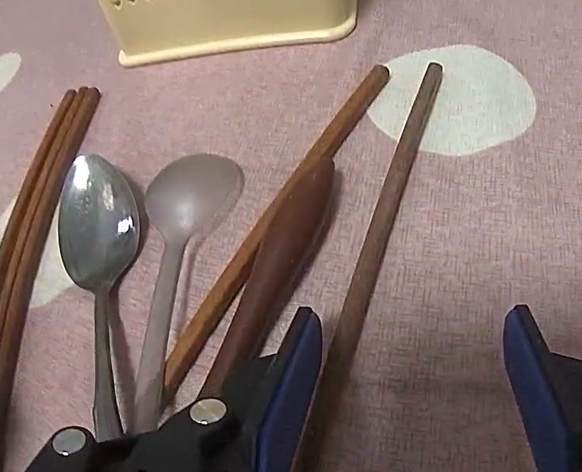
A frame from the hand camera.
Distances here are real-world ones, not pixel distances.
Input: distance between the spot at column 413, row 146 and the spot at column 335, row 112?
Output: 0.038 m
Input: Give me the range from the camera to the spot at column 29, row 235.
Output: 0.186 m
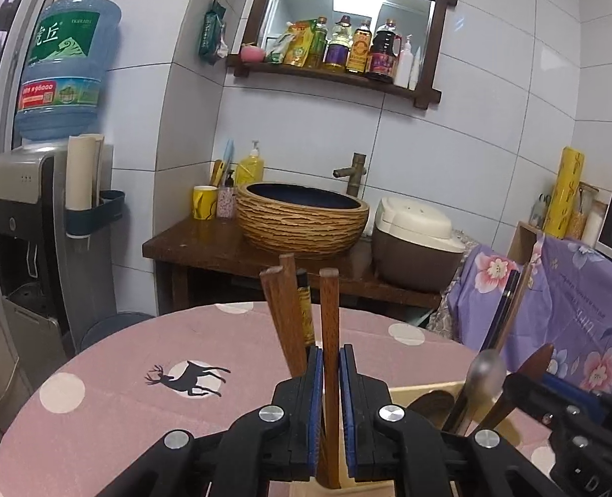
Input: distance between the spot at column 388, row 373 and the spot at column 535, row 459?
Output: 0.266 m
Input: Give me the range from the camera to the spot at column 388, row 373.
Output: 0.420 m
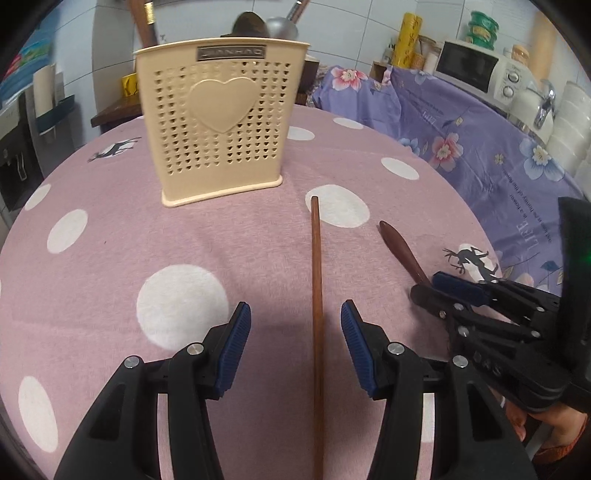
Input: distance between the spot at column 270, row 425 and the spot at column 313, row 367?
Output: 0.047 m
Input: Give me the range from the camera to the spot at column 333, row 393.
Output: 0.119 m
